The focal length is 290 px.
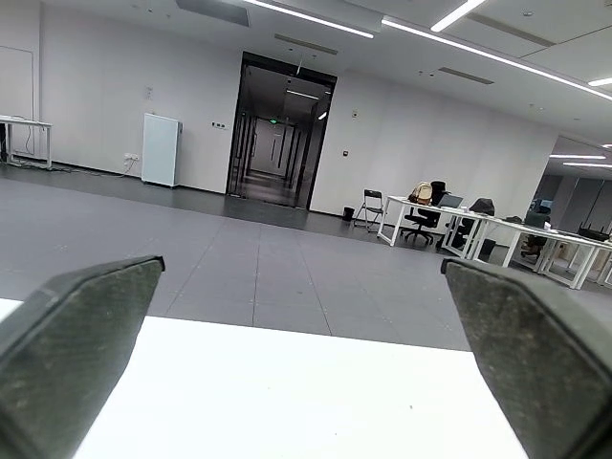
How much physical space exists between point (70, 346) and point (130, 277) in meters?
0.024

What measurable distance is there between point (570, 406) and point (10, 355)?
4.79 inches

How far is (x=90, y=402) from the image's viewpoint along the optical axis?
8.0 centimetres

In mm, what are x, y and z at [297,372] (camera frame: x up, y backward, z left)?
(-164, -378, 9)

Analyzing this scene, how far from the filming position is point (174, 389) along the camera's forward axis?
1.053ft

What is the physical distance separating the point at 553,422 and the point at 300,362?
35.3 cm

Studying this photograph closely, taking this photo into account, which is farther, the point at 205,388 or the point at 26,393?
the point at 205,388

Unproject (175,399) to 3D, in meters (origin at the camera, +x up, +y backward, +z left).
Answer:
(-0.163, -0.310, 0.138)

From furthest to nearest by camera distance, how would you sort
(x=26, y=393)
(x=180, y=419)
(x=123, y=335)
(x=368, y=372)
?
(x=368, y=372)
(x=180, y=419)
(x=123, y=335)
(x=26, y=393)

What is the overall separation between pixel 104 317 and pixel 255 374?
0.312 meters

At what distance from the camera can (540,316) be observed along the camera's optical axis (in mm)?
68

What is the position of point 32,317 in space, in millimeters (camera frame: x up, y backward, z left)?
(-16, -65, 62)

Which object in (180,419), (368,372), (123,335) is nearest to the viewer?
(123,335)

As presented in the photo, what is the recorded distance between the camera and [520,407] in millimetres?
75

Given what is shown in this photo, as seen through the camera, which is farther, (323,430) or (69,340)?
(323,430)

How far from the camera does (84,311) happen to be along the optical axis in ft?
0.245

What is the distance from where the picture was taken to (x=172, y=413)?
0.968 feet

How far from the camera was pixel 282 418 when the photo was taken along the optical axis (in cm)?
31.4

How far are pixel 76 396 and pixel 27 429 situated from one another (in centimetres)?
1.2

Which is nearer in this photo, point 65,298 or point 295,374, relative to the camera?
point 65,298

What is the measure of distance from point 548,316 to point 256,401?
323 millimetres

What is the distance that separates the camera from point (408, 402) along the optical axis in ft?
1.220

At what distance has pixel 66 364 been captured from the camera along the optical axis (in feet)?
0.234
